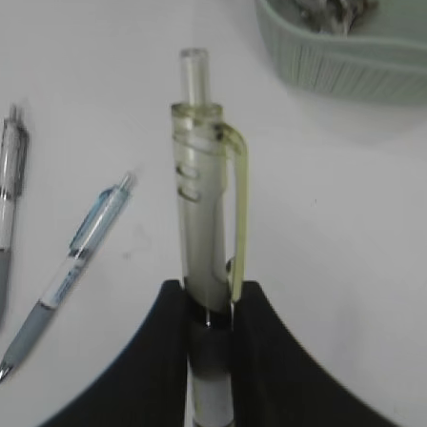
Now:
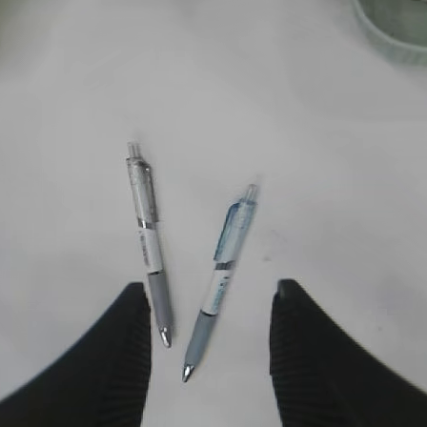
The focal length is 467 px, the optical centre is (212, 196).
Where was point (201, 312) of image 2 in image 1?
[39, 302]
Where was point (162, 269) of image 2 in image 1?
[9, 247]
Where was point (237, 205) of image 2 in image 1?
[110, 191]
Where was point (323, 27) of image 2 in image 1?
[232, 43]
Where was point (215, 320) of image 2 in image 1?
[53, 315]
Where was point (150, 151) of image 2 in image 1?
[32, 118]
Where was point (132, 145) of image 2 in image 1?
[14, 107]
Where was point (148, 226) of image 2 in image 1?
[6, 196]
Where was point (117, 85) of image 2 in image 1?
[17, 48]
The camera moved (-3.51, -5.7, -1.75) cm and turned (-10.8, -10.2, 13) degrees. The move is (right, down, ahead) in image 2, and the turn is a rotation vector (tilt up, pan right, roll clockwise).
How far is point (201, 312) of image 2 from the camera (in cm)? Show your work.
Same point in image 1: (39, 302)
Lens distortion: small
Corrected for the turn = (39, 302) rotated by (10.8, 10.2, -13) degrees = (148, 234)
Parallax in y = 234 - 312 = -78 px
Pixels from centre = 234 - 196 = 38 px
Depth = (focal length · move down - pixels from centre · move ahead) / parallax = (467 · (-5.7) - 38 · (-1.75)) / (-78) = (-2661.9 - (-66.5)) / (-78) = -2595.4 / (-78) = 33.3 cm
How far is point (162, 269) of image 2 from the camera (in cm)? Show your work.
Same point in image 1: (9, 247)
Lens distortion: small
Corrected for the turn = (9, 247) rotated by (10.8, 10.2, -13) degrees = (108, 191)
Parallax in y = 191 - 269 = -78 px
Pixels from centre = 191 - 196 = -5 px
Depth = (focal length · move down - pixels from centre · move ahead) / parallax = (467 · (-5.7) - (-5) · (-1.75)) / (-78) = (-2661.9 - 8.75) / (-78) = -2670.65 / (-78) = 34.2 cm
